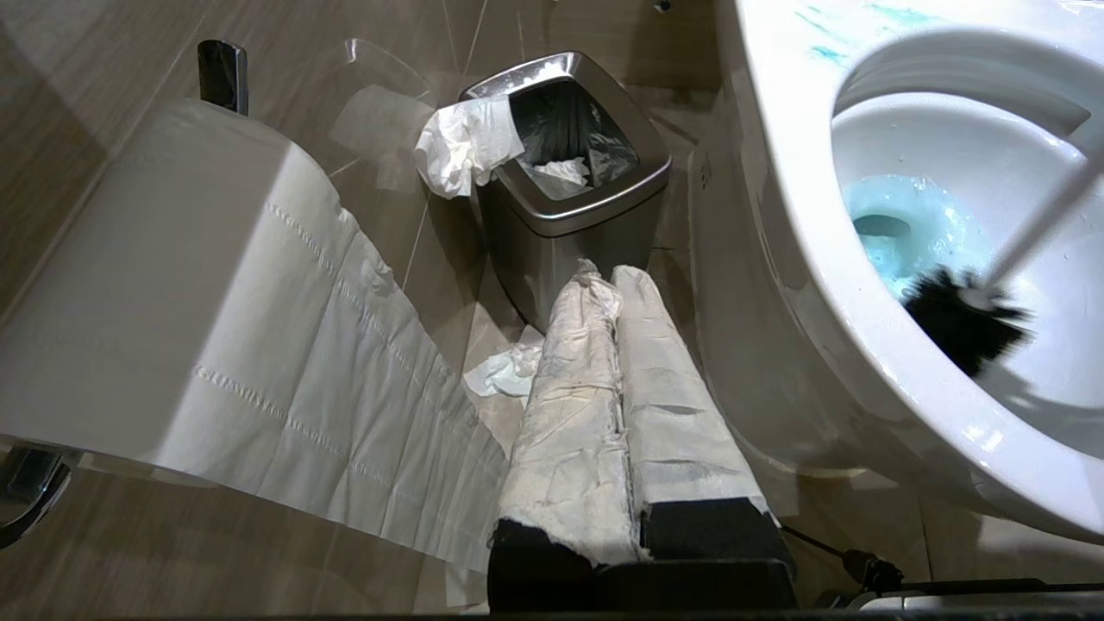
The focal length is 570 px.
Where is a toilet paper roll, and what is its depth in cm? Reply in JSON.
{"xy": [173, 285], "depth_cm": 14.6}
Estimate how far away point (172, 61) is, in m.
0.24
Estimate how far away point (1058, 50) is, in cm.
46.2
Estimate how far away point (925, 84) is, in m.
0.51
